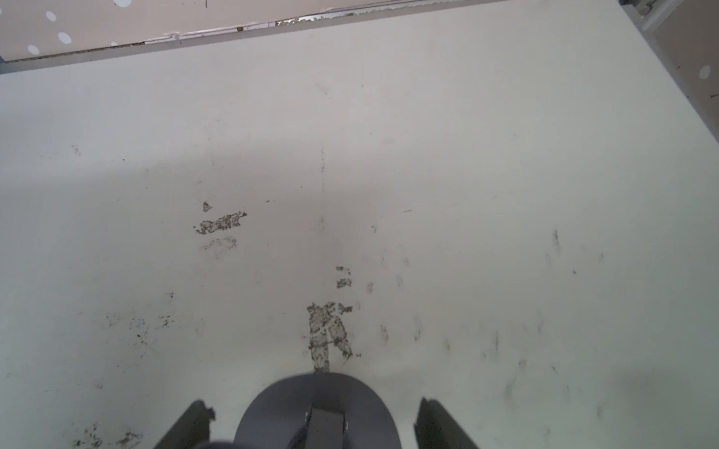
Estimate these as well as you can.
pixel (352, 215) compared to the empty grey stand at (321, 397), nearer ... The empty grey stand at (321, 397).
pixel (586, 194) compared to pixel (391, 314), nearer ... Pixel (391, 314).
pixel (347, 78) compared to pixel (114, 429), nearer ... Pixel (114, 429).
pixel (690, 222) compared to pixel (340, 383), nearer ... Pixel (340, 383).
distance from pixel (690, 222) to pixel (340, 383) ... 0.234 metres.
